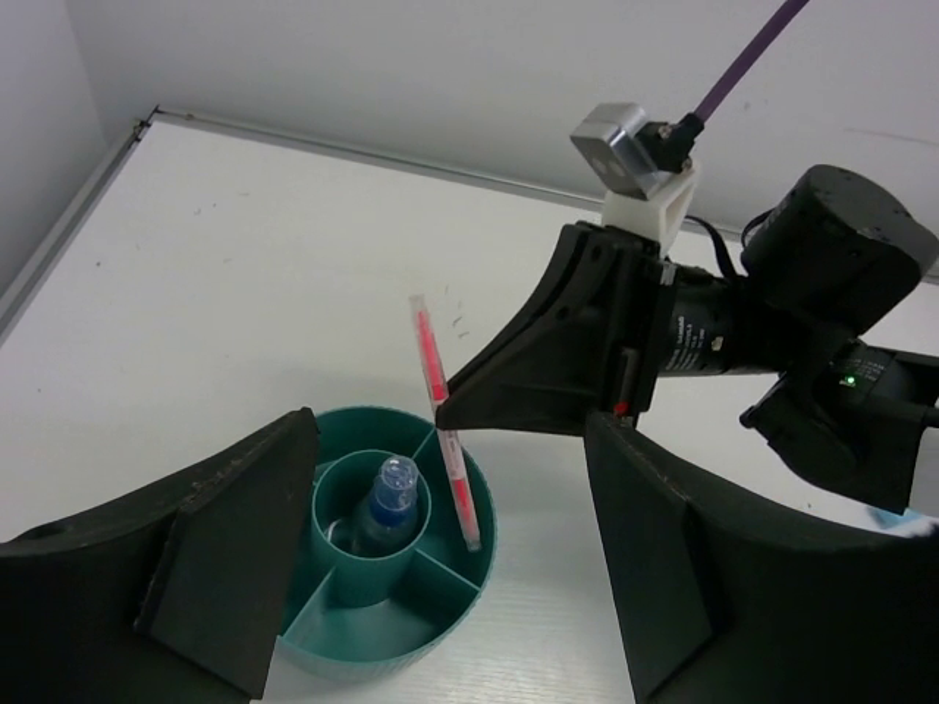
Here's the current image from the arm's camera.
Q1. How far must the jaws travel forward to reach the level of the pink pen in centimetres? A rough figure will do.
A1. About 9 centimeters, forward only.

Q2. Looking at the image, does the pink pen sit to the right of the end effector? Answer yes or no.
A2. No.

